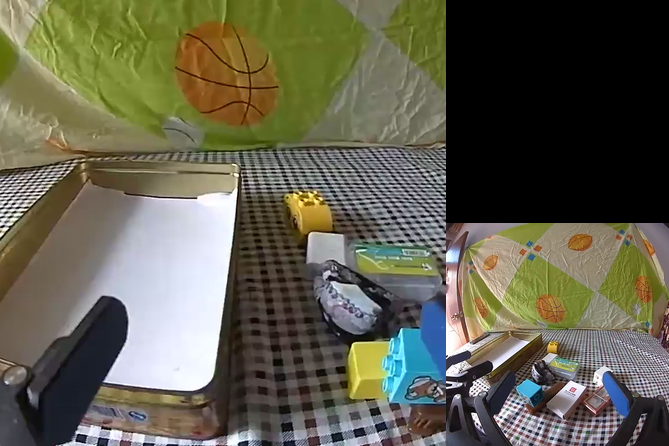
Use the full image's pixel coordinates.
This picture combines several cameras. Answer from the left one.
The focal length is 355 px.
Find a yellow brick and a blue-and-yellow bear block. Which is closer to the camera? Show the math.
Yellow brick: at (307, 212), depth ~ 33.6 cm
Blue-and-yellow bear block: at (390, 371), depth ~ 16.9 cm
Comparison: 16.9 < 33.6
Answer: blue-and-yellow bear block
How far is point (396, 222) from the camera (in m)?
0.39
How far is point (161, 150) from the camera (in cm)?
54.8
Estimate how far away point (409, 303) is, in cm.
27.2
